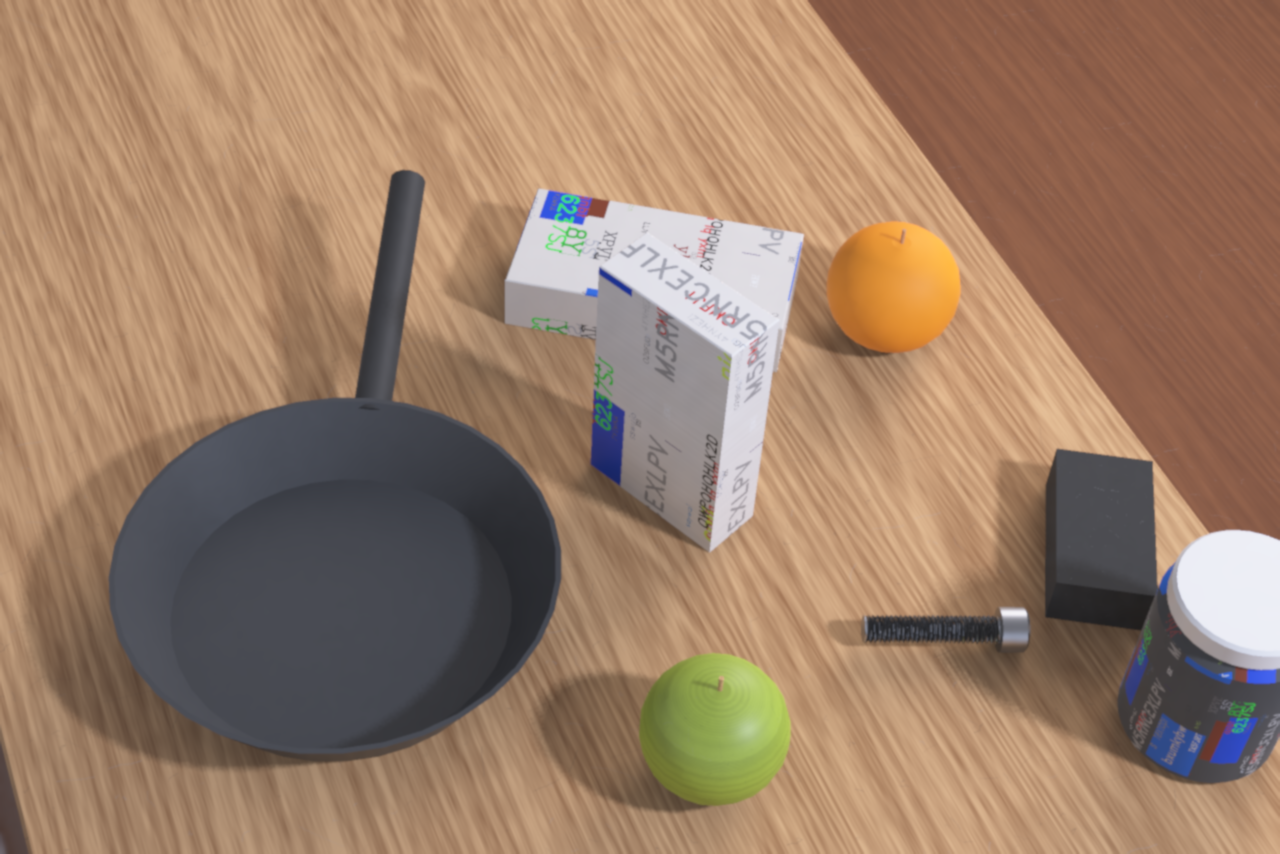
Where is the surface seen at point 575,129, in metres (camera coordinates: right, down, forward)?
(-0.044, -0.205, 1.410)

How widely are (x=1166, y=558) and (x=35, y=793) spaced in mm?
637

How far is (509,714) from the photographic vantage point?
42.94 inches

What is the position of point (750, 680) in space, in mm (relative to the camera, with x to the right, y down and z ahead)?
(56, 127, 1030)

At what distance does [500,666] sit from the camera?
1.094 metres

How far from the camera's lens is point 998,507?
3.943 ft

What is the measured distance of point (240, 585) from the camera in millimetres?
1134

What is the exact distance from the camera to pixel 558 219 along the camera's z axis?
129.2 cm

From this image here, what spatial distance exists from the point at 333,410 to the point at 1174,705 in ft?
1.609

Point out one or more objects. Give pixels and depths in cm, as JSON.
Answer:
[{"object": "block", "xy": [1100, 539], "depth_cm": 114.7}, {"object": "pan", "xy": [338, 559], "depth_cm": 114.9}]

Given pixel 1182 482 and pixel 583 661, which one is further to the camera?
pixel 1182 482

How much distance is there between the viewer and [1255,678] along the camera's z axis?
1.007 meters

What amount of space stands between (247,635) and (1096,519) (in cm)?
47.7

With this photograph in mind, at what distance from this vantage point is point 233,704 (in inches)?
42.61

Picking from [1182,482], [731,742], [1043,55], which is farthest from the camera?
[1043,55]

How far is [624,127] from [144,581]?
1.623 ft

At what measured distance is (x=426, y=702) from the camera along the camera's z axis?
1089 mm

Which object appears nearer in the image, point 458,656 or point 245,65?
point 458,656
